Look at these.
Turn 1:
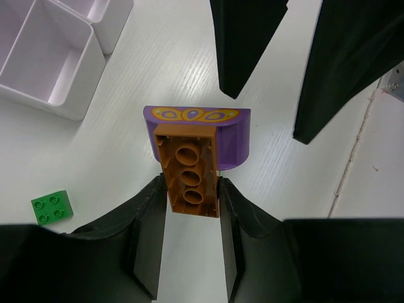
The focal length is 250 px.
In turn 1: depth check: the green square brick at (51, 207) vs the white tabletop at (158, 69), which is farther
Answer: white tabletop
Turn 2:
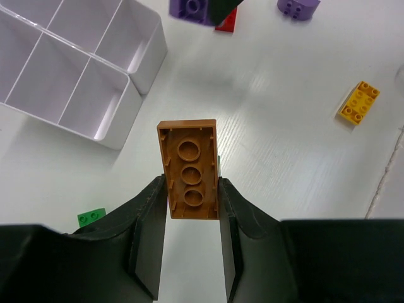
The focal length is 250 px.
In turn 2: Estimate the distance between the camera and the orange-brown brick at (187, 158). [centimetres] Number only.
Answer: 14.0
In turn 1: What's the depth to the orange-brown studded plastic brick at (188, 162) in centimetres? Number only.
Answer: 13.4
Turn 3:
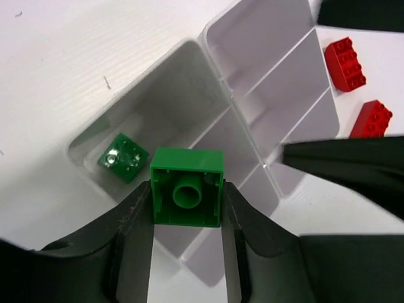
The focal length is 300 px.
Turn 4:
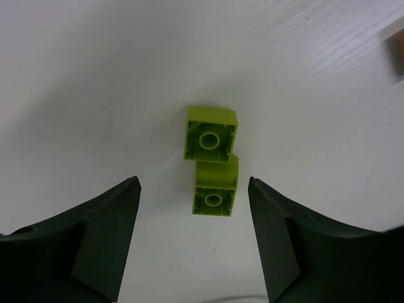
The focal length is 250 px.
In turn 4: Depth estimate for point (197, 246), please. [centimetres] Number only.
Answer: 26.1
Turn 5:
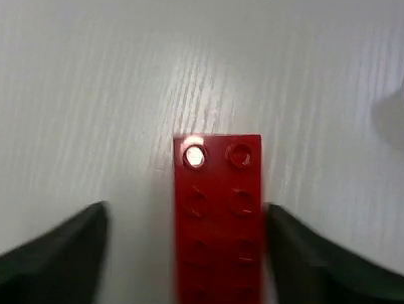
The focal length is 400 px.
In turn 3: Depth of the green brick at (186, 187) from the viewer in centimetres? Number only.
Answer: 13.8
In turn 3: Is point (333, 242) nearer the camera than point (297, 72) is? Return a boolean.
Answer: true
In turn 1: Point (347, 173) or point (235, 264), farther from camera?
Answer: point (347, 173)
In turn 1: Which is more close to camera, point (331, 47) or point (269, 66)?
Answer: point (331, 47)
